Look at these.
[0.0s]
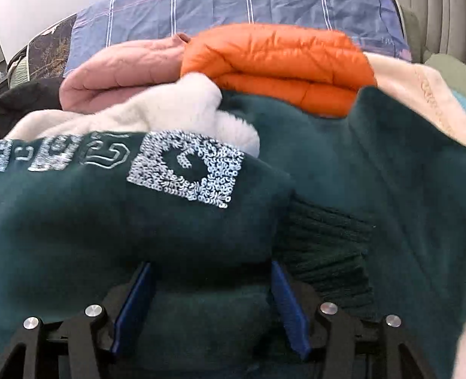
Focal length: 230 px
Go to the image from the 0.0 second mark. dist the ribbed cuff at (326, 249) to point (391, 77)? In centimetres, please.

55.8

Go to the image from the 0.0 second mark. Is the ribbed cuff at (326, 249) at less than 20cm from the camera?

Yes.

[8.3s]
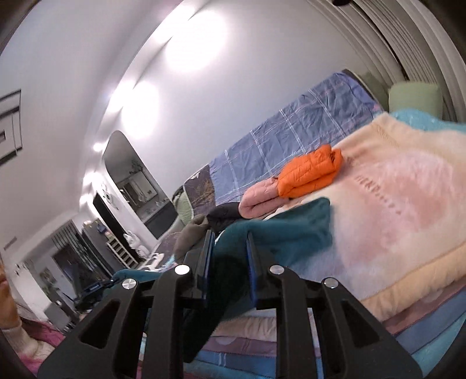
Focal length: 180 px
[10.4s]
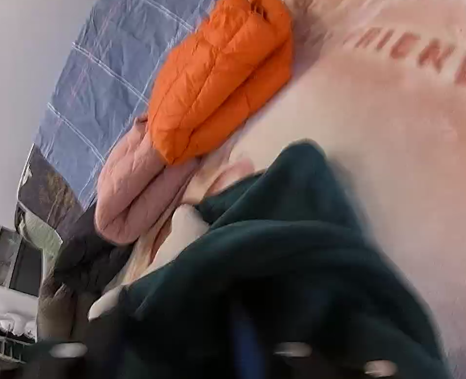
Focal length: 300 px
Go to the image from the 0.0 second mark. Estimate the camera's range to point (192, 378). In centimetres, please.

8.4

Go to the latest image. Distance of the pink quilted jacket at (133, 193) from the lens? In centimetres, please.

46.0

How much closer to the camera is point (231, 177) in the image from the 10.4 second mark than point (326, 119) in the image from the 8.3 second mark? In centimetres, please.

69.6

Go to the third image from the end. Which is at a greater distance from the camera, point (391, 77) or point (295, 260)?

point (391, 77)

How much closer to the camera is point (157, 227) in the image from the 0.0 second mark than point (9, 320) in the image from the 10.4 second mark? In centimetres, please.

249.0

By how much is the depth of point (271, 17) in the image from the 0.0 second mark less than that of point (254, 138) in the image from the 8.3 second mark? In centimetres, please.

71.3

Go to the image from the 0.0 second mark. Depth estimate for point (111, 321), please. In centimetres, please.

6.3

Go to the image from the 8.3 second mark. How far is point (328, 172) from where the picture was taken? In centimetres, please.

54.8

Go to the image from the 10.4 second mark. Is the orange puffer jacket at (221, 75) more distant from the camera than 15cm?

Yes.

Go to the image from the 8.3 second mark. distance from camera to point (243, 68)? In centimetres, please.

132.5

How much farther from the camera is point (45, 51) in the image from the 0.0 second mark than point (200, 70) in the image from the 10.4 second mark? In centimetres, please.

45.8

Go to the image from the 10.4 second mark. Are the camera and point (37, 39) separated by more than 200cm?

No.

